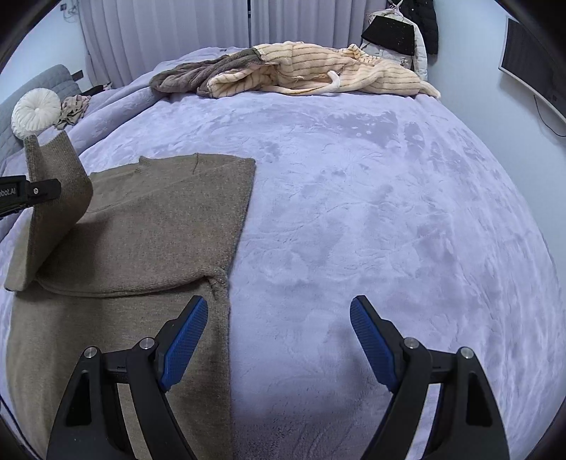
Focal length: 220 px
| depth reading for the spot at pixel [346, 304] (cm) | 15.7 |
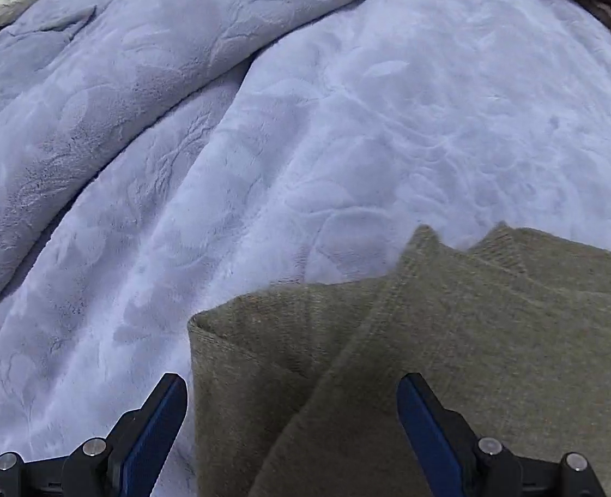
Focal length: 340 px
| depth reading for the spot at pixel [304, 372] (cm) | 13.4 |
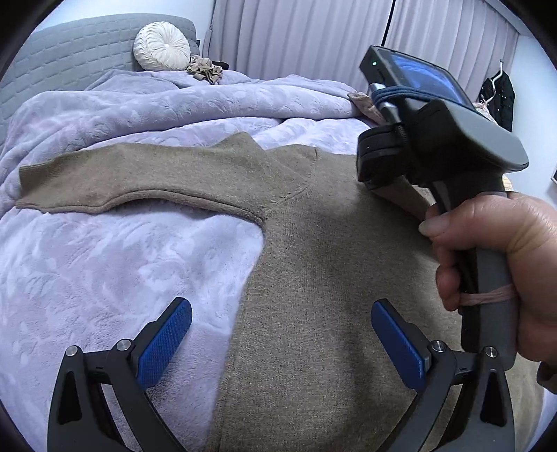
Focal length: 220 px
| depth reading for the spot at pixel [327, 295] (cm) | 14.1 |
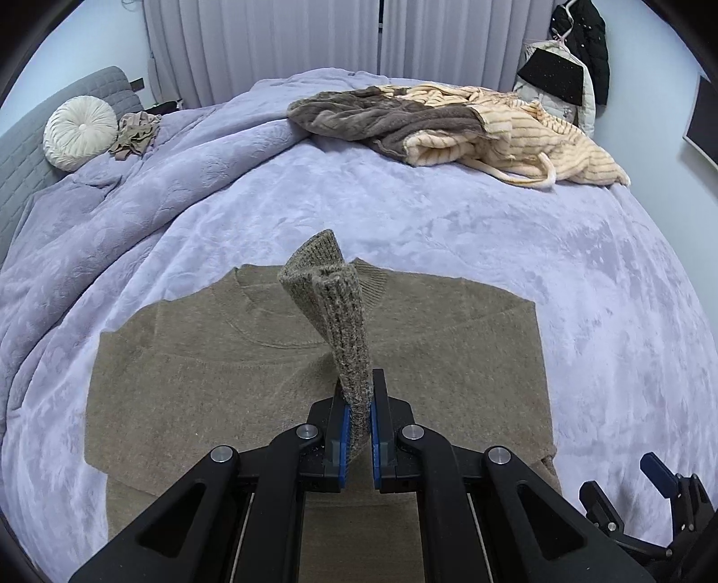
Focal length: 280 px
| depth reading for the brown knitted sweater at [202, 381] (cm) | 21.2 |
